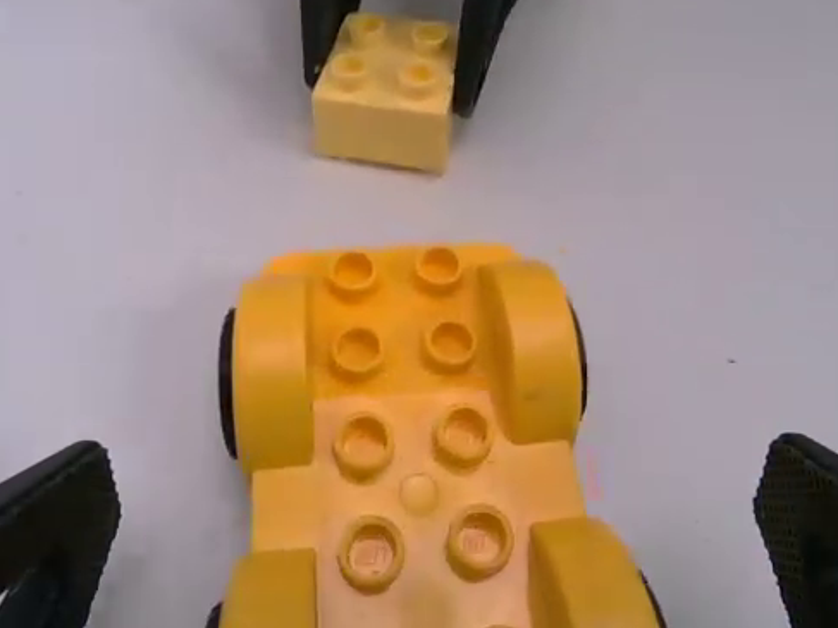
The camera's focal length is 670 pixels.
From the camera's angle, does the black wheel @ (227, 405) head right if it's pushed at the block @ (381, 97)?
yes
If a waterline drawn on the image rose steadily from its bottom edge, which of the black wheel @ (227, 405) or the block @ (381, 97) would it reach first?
the black wheel
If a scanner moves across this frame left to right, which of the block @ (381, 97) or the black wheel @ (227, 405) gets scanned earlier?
the black wheel
